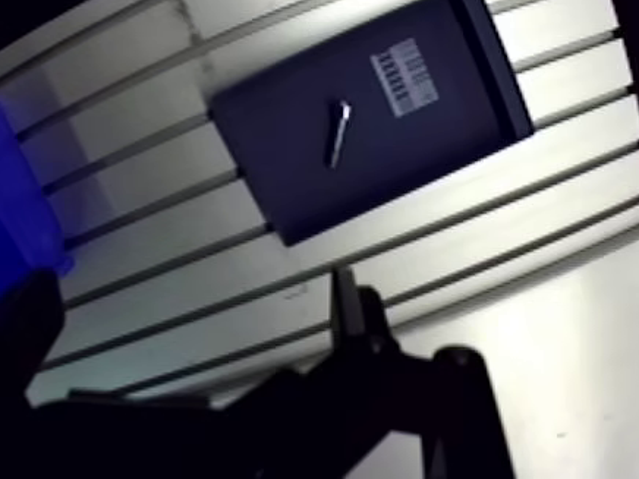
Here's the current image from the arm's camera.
Q1. How long is the white printed label at pixel [399, 65] in reality?
A1. Approx. 5 centimeters

